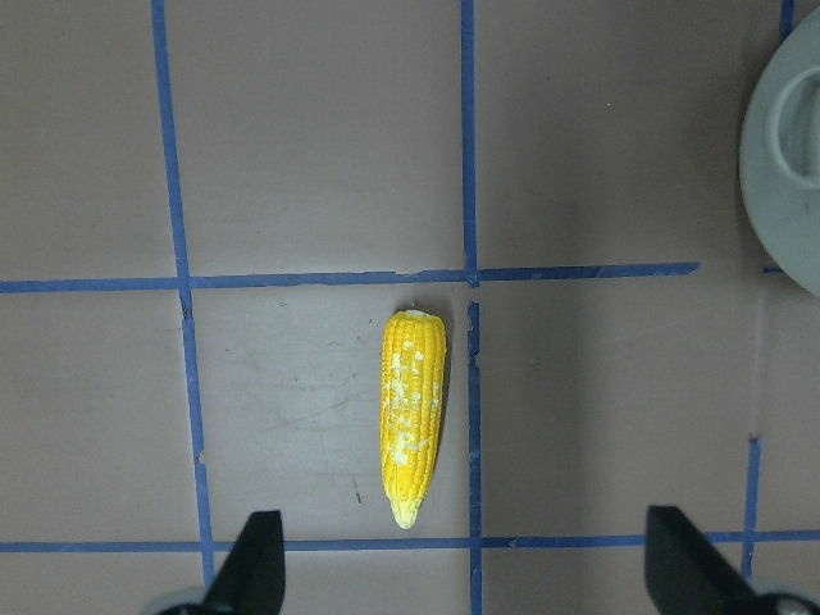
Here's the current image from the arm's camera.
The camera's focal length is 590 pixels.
The breadth of the corn is about 1.8 in.
A ruler laid along the corn would read about 6.9 in.
